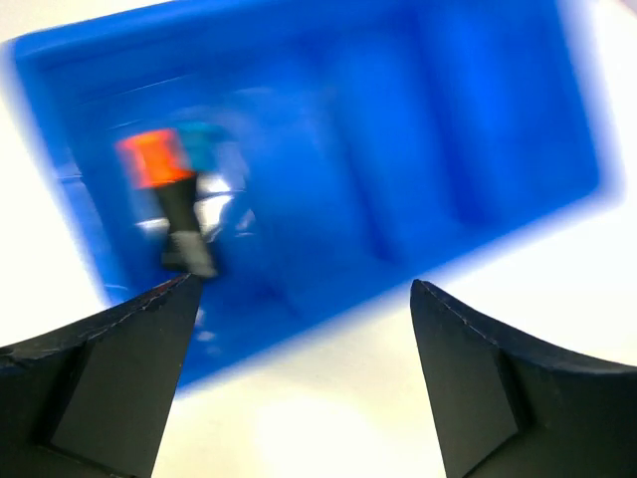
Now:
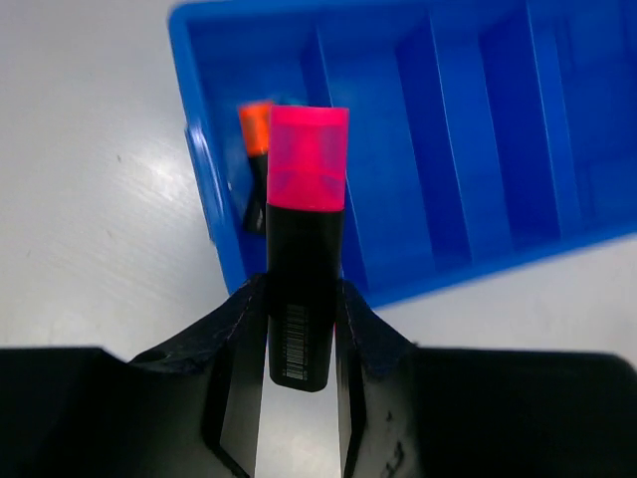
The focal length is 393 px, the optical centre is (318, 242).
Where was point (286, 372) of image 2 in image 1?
moved
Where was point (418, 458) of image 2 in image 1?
on the gripper
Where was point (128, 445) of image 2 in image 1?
on the gripper
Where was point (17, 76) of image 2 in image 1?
out of view
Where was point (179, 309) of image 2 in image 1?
hidden
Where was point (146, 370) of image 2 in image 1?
on the gripper
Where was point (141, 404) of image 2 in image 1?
on the gripper
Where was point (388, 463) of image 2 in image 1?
on the gripper
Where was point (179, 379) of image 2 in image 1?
on the gripper
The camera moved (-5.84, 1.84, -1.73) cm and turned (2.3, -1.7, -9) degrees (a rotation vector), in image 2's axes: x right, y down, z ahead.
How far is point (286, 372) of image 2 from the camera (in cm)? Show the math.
Match in image 1: it moved, so can't triangulate
Estimated depth ≈ 15.0 cm
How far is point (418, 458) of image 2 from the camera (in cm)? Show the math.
Match in image 1: it moves with the camera, so can't triangulate
Estimated depth ≈ 3.6 cm
